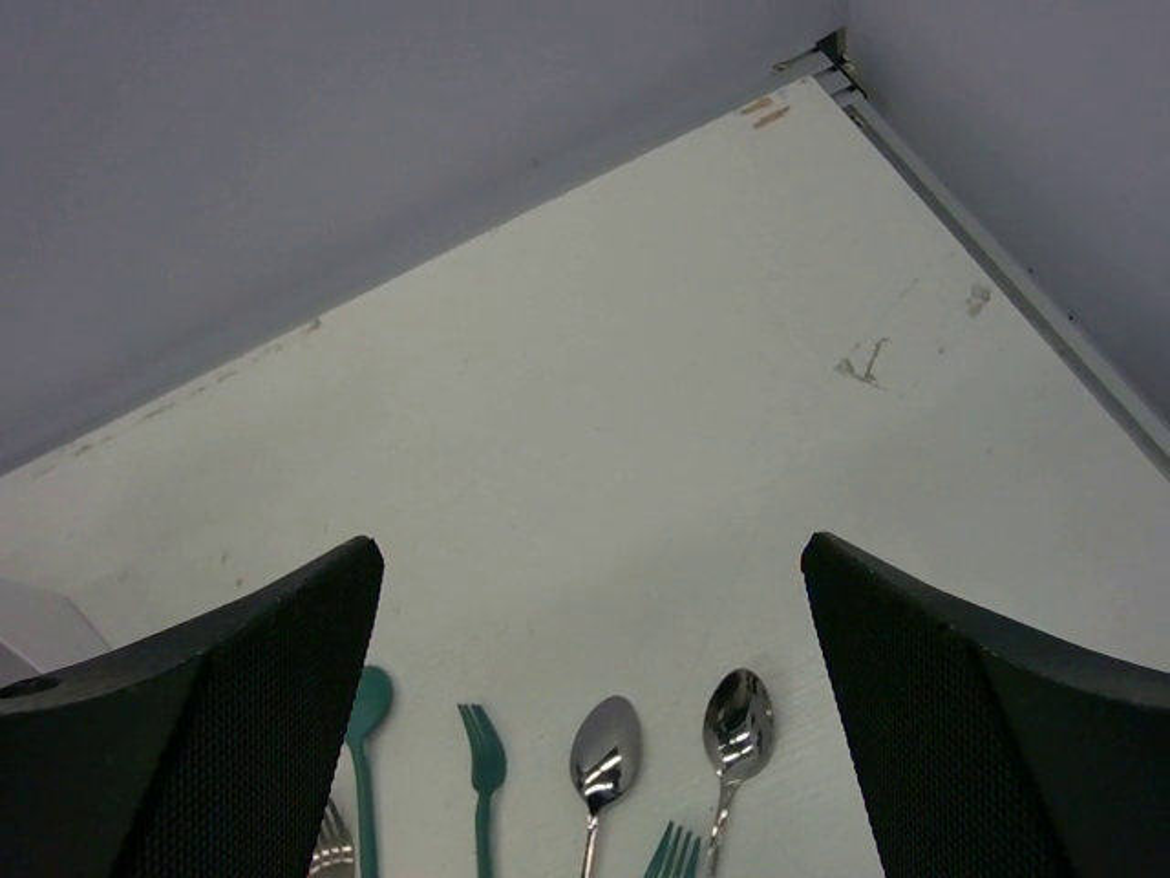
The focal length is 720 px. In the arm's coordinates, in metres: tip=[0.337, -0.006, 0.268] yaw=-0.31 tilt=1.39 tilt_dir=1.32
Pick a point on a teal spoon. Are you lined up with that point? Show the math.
Teal spoon: at (375, 690)
Where the gripper would land if it went straight down: (746, 710)
Gap right in the picture ≈ -0.217 m
Gap up in the picture ≈ 0.023 m
Picture right, in the arm's axes = (cos(yaw), sin(yaw)) = (cos(-0.31), sin(-0.31)) = (0.952, -0.305)
Picture up, in the arm's axes = (-sin(yaw), cos(yaw)) = (0.305, 0.952)
Move = gap right × picture right + gap up × picture up = -0.217 × (0.952, -0.305) + 0.023 × (0.305, 0.952) = (-0.200, 0.088) m
New position = tip + move = (0.337, -0.006) + (-0.200, 0.088) = (0.137, 0.082) m
Distance to move = √((-0.200)² + 0.088²) = 0.219 m
Lined up (within 0.02 m)? 0.219 ≥ 0.02, so no
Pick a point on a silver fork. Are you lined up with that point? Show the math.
Silver fork: at (339, 836)
Where the gripper would land if it went straight down: (746, 710)
Gap right in the picture ≈ -0.230 m
Gap up in the picture ≈ -0.055 m
Picture right, in the arm's axes = (cos(yaw), sin(yaw)) = (cos(-0.31), sin(-0.31)) = (0.952, -0.305)
Picture up, in the arm's axes = (-sin(yaw), cos(yaw)) = (0.305, 0.952)
Move = gap right × picture right + gap up × picture up = -0.230 × (0.952, -0.305) + (-0.055) × (0.305, 0.952) = (-0.236, 0.018) m
New position = tip + move = (0.337, -0.006) + (-0.236, 0.018) = (0.101, 0.012) m
Distance to move = √((-0.236)² + 0.018²) = 0.237 m
Lined up (within 0.02 m)? 0.237 ≥ 0.02, so no
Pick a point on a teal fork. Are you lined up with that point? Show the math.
Teal fork: at (489, 760)
Where the gripper would land if it went straight down: (746, 710)
Gap right in the picture ≈ -0.141 m
Gap up in the picture ≈ -0.017 m
Picture right, in the arm's axes = (cos(yaw), sin(yaw)) = (cos(-0.31), sin(-0.31)) = (0.952, -0.305)
Picture up, in the arm's axes = (-sin(yaw), cos(yaw)) = (0.305, 0.952)
Move = gap right × picture right + gap up × picture up = -0.141 × (0.952, -0.305) + (-0.017) × (0.305, 0.952) = (-0.139, 0.027) m
New position = tip + move = (0.337, -0.006) + (-0.139, 0.027) = (0.198, 0.021) m
Distance to move = √((-0.139)² + 0.027²) = 0.142 m
Lined up (within 0.02 m)? 0.142 ≥ 0.02, so no
